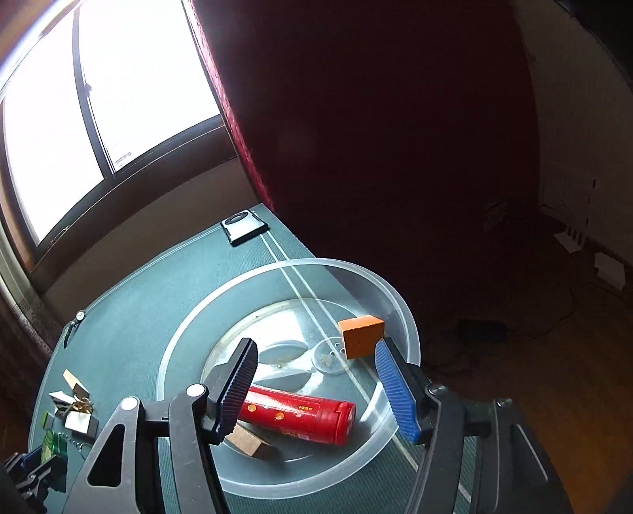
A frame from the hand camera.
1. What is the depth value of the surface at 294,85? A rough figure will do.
383 mm
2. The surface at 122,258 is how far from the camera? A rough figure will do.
611 mm
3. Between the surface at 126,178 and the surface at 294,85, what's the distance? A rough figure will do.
567 mm
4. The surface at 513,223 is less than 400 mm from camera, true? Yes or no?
no
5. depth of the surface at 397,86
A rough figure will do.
456 mm
